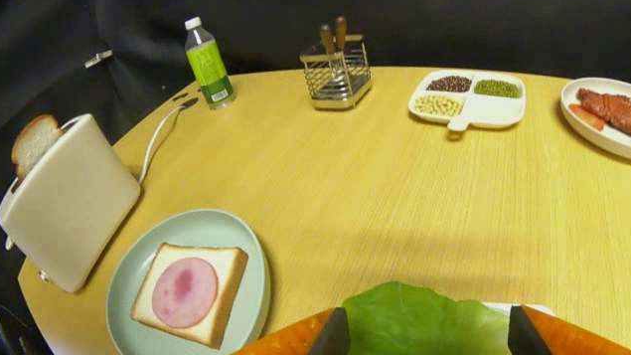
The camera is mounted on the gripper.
(1) Could you estimate how far the green label located at (x=209, y=63) is from the camera? Answer in a sentence.
Solution: The image puts the green label located at (x=209, y=63) at a depth of 23.1 inches.
(2) Distance of the wooden desk located at (x=423, y=211) from the lens? Answer in a sentence.
Solution: The wooden desk located at (x=423, y=211) lies at roughly 11.3 inches from the camera.
(3) Relative to the camera, is the spot at (x=278, y=234) farther off than the spot at (x=482, y=14)? Yes or no?
Solution: no
(4) Estimate the distance from the camera to the spot at (x=485, y=256). Answer in a sentence.
Solution: Measured from the camera, the spot at (x=485, y=256) is 9.0 inches away.
(5) Range to the spot at (x=250, y=311)? Answer in a sentence.
Solution: The spot at (x=250, y=311) appears at a camera distance of 9.7 inches.
(6) Give the depth of the spot at (x=257, y=332) relative to the camera. Answer in a sentence.
Solution: In this image, the depth of the spot at (x=257, y=332) is roughly 8.7 inches.
